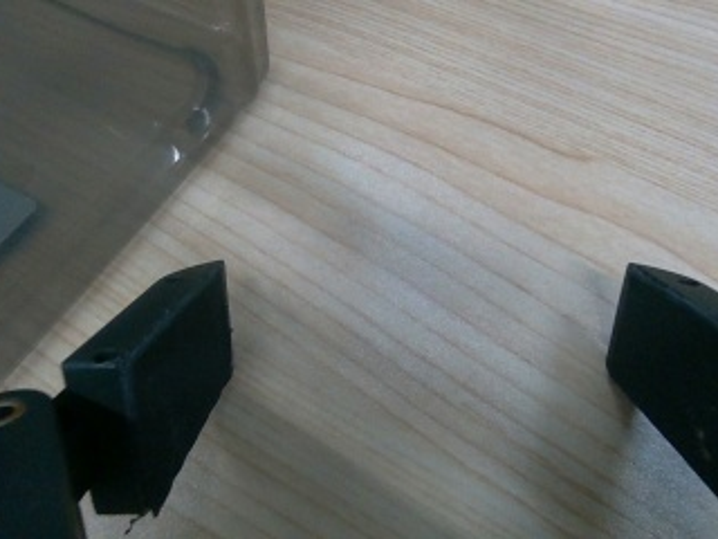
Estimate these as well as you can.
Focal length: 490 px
Where along the depth axis is the spot at (593, 88), counting from the camera, in centimetres? -> Approx. 13.7 centimetres.
Where along the depth axis is the spot at (301, 142), counting from the camera, in centimetres? -> Approx. 13.1 centimetres.
Where along the depth axis is the spot at (710, 297), counting from the camera, in centimetres? -> Approx. 7.4 centimetres.
Where along the depth axis is the spot at (633, 499), counting from the camera, in centimetres? -> Approx. 8.9 centimetres.
Where along the depth axis is the spot at (571, 102), counting from the camera, in centimetres? -> Approx. 13.5 centimetres.
Where along the depth axis is the spot at (59, 335), counting from the camera, in centimetres? -> Approx. 10.7 centimetres.
